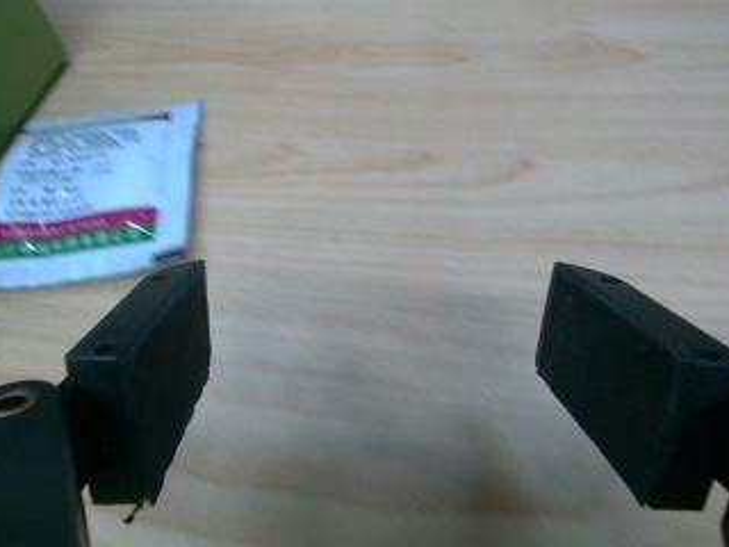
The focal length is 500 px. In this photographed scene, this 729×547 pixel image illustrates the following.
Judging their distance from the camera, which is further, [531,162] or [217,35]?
[217,35]

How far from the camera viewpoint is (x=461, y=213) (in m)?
0.16

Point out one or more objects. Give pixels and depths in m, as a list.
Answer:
- sachet (80,199): 0.158 m

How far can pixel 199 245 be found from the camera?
0.16 m

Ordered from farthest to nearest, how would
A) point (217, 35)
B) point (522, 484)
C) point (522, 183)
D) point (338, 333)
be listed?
point (217, 35) → point (522, 183) → point (338, 333) → point (522, 484)

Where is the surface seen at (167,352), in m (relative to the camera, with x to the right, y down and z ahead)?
(-0.031, 0.013, 0.076)

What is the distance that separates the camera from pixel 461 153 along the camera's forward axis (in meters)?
0.18

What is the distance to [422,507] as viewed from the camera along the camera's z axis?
0.12 metres

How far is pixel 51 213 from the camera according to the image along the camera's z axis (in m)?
0.16

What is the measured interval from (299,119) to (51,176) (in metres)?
0.09

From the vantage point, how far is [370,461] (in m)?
0.12

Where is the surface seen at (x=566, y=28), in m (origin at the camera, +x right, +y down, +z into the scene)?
(0.085, -0.104, 0.216)

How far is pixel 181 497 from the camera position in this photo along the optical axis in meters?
0.12

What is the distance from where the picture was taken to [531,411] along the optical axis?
12.7 centimetres

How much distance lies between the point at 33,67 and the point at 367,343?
18.1 centimetres

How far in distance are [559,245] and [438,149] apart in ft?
0.18

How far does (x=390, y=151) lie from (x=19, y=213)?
0.13m

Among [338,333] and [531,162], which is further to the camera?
[531,162]
